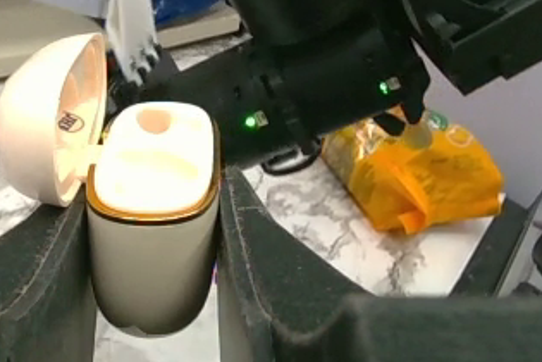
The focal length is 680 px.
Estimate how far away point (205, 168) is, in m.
0.120
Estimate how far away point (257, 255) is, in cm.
9.4
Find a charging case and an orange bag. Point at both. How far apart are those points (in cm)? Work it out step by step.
Charging case: at (152, 171), depth ≈ 11.8 cm
Orange bag: at (418, 180), depth ≈ 59.9 cm
Gap in the image plane ≈ 22.0 cm
Depth gap = 59.9 - 11.8 = 48.1 cm
Total distance = √(gap in the image plane² + depth gap²) = √(22.0² + 48.1²) = 52.9 cm
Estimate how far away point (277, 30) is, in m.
0.267
